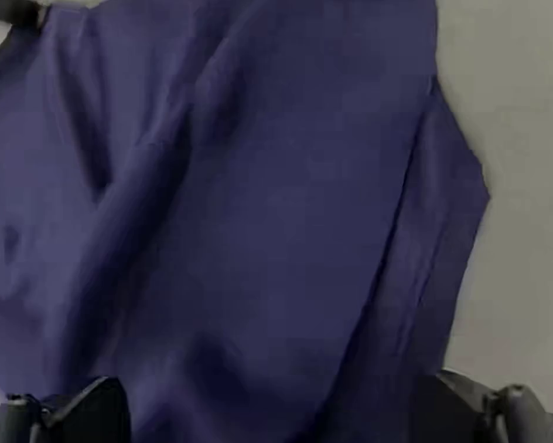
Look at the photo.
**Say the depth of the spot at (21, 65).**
Roughly 29.7 centimeters.

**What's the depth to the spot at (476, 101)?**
Roughly 19.9 centimeters.

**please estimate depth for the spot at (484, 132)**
Roughly 19.0 centimeters.

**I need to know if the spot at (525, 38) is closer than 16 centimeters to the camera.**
No.

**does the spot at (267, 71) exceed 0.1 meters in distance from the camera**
Yes.

